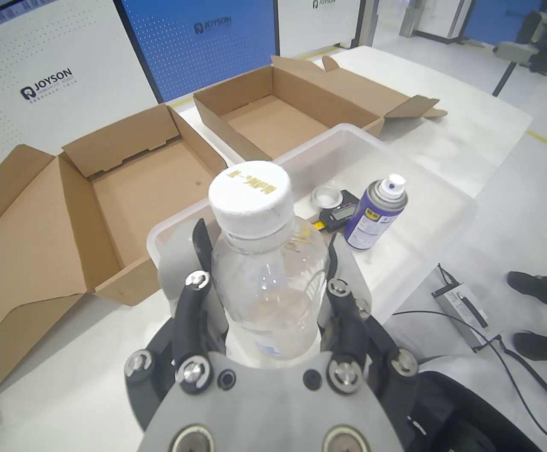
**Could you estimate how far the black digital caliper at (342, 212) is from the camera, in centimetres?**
30

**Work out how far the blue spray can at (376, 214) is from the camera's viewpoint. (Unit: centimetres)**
21

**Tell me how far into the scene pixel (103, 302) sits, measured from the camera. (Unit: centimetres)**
26

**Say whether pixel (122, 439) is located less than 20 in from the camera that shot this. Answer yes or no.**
yes

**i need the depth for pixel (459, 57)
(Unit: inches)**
103

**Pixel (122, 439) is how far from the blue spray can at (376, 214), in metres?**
0.35

